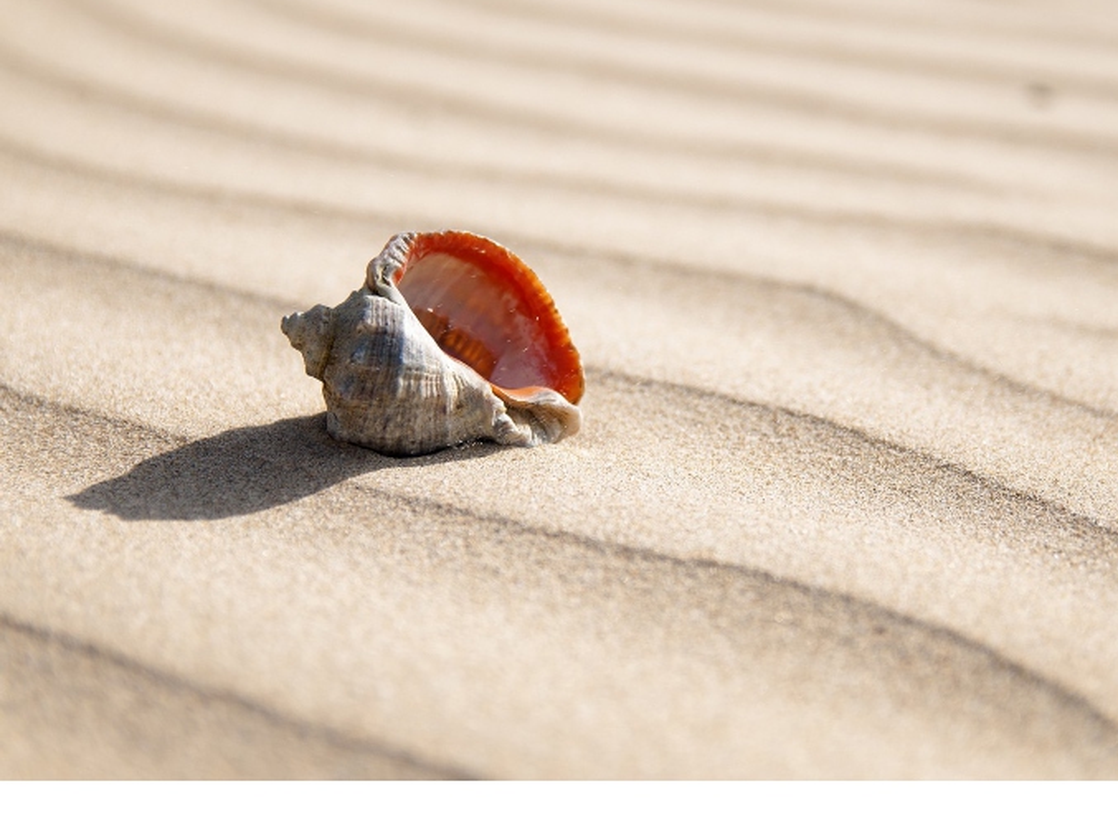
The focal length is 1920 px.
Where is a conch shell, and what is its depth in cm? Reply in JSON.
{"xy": [443, 350], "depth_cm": 54.5}
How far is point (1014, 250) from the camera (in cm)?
68.2
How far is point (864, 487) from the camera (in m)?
0.519
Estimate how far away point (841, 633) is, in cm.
45.6
